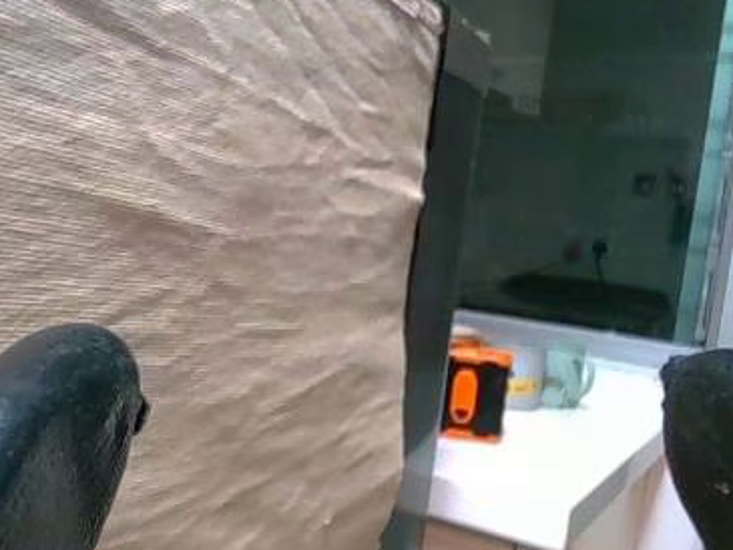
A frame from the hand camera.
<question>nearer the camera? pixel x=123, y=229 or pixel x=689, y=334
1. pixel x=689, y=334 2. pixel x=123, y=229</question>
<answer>2</answer>
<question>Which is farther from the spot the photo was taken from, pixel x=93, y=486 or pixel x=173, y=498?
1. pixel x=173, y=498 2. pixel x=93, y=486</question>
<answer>1</answer>
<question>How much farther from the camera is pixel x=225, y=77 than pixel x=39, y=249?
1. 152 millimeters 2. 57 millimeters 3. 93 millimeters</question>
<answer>2</answer>
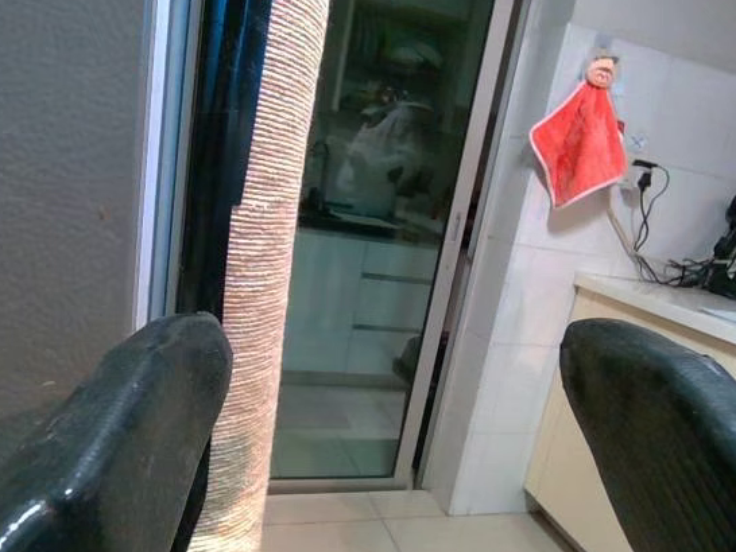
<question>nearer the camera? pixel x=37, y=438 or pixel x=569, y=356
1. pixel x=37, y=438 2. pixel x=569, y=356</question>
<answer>1</answer>
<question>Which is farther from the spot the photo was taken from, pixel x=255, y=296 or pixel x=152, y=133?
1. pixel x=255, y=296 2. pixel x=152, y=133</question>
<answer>1</answer>
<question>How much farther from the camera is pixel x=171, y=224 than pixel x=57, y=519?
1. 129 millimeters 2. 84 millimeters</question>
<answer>2</answer>
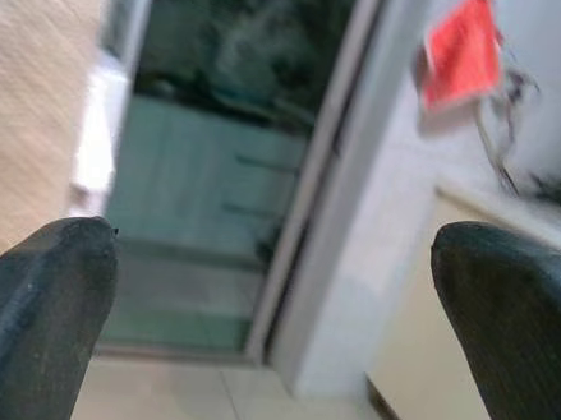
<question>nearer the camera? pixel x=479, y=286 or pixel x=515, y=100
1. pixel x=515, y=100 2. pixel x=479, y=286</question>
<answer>2</answer>
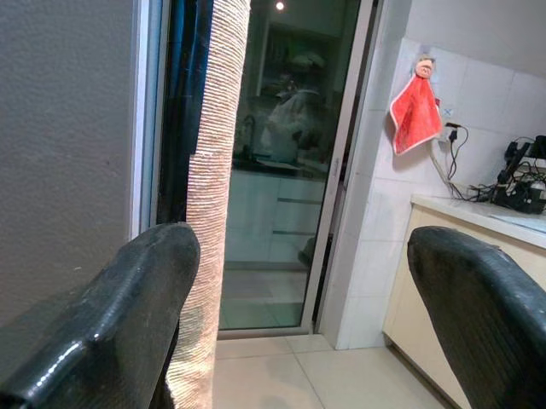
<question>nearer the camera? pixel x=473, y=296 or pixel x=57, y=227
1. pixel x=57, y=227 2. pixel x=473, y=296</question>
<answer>2</answer>
